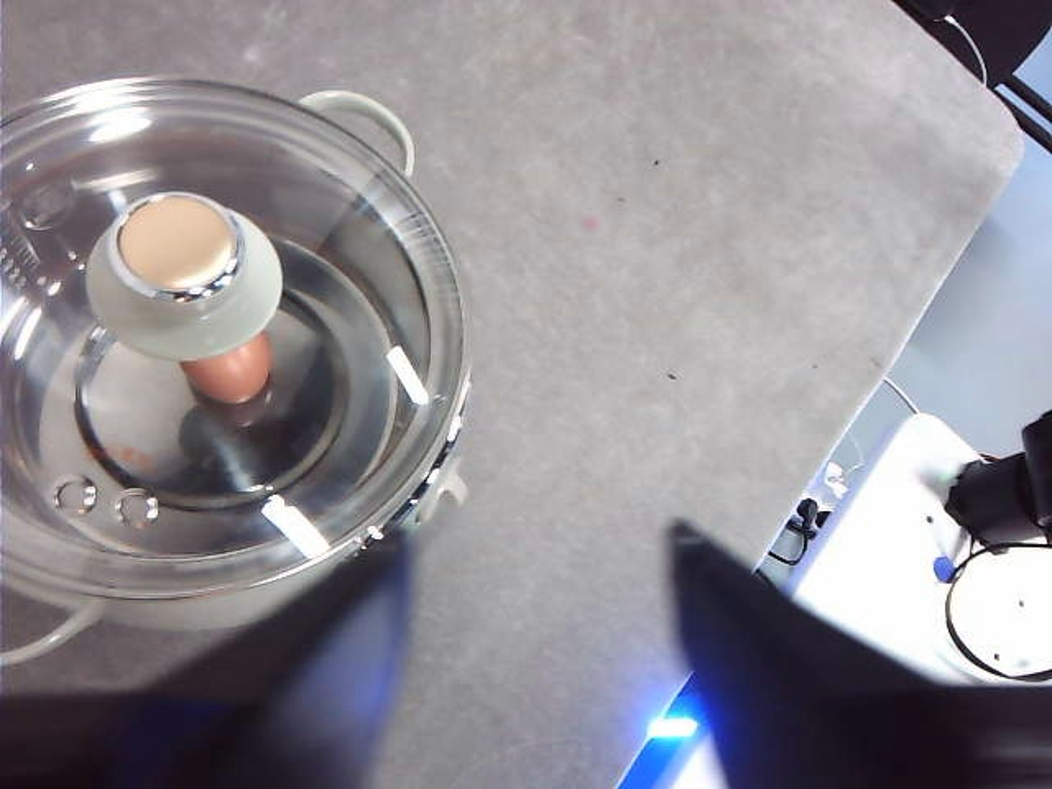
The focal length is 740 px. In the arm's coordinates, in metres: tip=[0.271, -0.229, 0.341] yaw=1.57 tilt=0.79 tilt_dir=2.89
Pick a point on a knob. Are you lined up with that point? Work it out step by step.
Knob: at (229, 370)
Where the gripper would land, going straight down: (397, 663)
Offset right in the image ≈ -0.101 m
Offset up in the image ≈ 0.137 m
Image right, in the arm's axes = (cos(yaw), sin(yaw)) = (cos(1.57), sin(1.57)) = (0.001, 1.000)
Image up, in the arm's axes = (-sin(yaw), cos(yaw)) = (-1.000, 0.001)
Move = offset right * image right + offset up * image up = -0.101 * (0.001, 1.000) + 0.137 * (-1.000, 0.001) = (-0.137, -0.101) m
Target = tip + move = (0.271, -0.229) + (-0.137, -0.101) = (0.134, -0.330) m
Distance to move = sqrt((-0.137)^2 + (-0.101)^2) = 0.170 m
Lined up (within 0.02 m)? 0.170 >= 0.02, so no
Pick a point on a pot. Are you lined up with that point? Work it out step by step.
Pot: at (313, 329)
Where the gripper would land, going straight down: (397, 663)
Offset right in the image ≈ -0.067 m
Offset up in the image ≈ 0.193 m
Image right, in the arm's axes = (cos(yaw), sin(yaw)) = (cos(1.57), sin(1.57)) = (0.001, 1.000)
Image up, in the arm's axes = (-sin(yaw), cos(yaw)) = (-1.000, 0.001)
Move = offset right * image right + offset up * image up = -0.067 * (0.001, 1.000) + 0.193 * (-1.000, 0.001) = (-0.193, -0.067) m
Target = tip + move = (0.271, -0.229) + (-0.193, -0.067) = (0.078, -0.296) m
Distance to move = sqrt((-0.193)^2 + (-0.067)^2) = 0.204 m
Lined up (within 0.02 m)? 0.204 >= 0.02, so no
